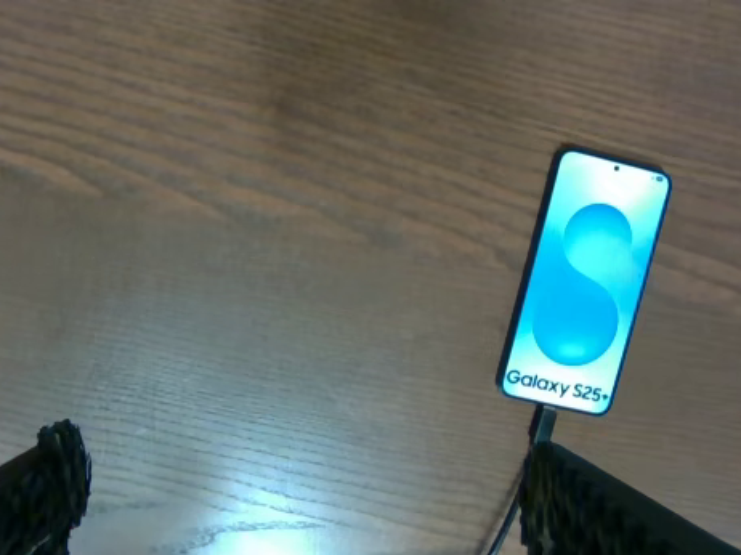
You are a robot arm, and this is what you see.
The real width of the phone at pixel column 608, row 193 is roughly 7.5 cm.
The longest visible dimension of the phone at pixel column 608, row 193 is 15.7 cm.
